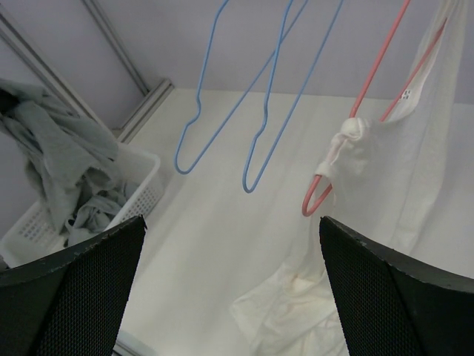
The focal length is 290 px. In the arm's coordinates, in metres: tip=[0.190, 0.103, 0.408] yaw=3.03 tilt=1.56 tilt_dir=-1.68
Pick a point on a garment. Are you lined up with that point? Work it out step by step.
Garment: at (286, 325)
Spot straight below the gripper: (301, 347)
Error right in the image ≈ -0.016 m
Error up in the image ≈ 0.028 m
Image right, in the arm's axes = (cos(yaw), sin(yaw)) = (cos(3.03), sin(3.03)) = (-0.994, 0.111)
Image up, in the arm's axes = (-sin(yaw), cos(yaw)) = (-0.111, -0.994)
Move = error right × image right + error up × image up = -0.016 × (-0.994, 0.111) + 0.028 × (-0.111, -0.994) = (0.013, -0.030) m
Target = tip + move = (0.190, 0.103) + (0.013, -0.030) = (0.203, 0.073) m
Distance to move = √(0.013² + (-0.030)²) = 0.033 m
Lined up (within 0.02 m)? 0.033 ≥ 0.02, so no
